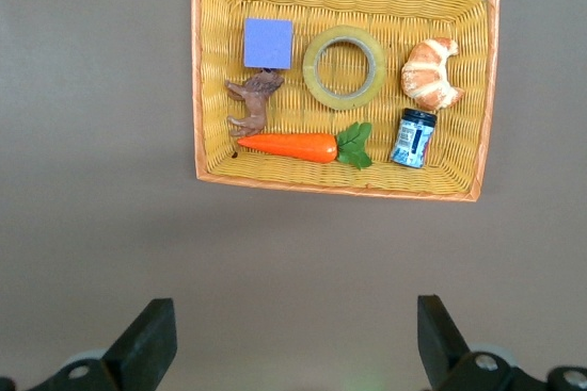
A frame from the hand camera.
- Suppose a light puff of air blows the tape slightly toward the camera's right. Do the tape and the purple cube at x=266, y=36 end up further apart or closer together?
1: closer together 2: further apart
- 2
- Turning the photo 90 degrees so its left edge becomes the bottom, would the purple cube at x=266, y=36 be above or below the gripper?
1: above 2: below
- 2
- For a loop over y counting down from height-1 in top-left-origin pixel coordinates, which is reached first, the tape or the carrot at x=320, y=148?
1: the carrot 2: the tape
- 1
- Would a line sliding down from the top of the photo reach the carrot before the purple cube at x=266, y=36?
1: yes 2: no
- 2
